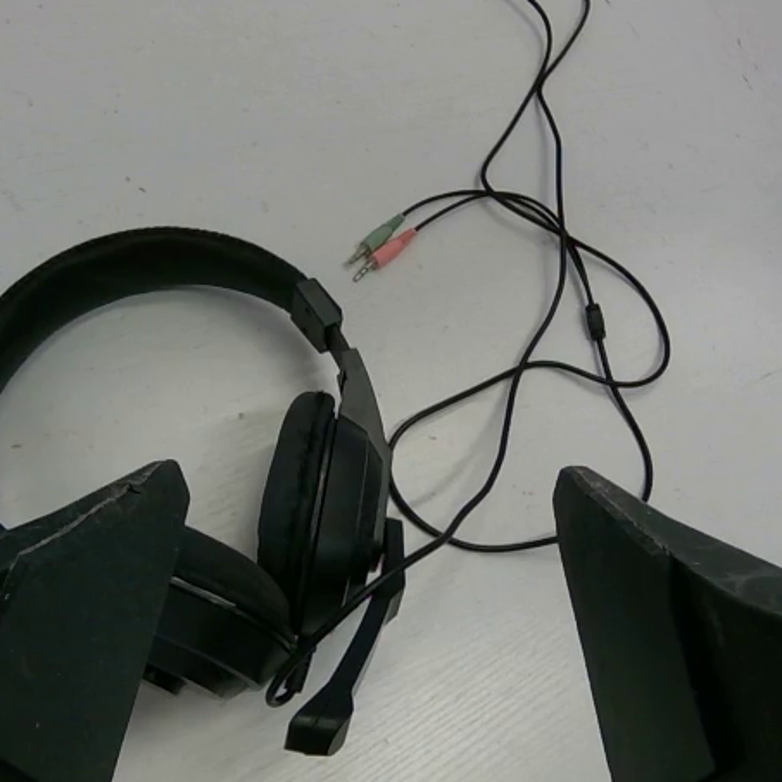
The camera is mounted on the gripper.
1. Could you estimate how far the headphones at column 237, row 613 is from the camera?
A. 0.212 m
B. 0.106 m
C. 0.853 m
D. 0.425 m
A
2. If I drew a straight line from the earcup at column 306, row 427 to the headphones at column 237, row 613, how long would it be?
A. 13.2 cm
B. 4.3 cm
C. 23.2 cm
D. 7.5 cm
D
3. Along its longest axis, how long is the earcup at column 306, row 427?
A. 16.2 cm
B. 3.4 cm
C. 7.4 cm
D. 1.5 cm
C
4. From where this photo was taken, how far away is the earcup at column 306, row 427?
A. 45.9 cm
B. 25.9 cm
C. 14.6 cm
B
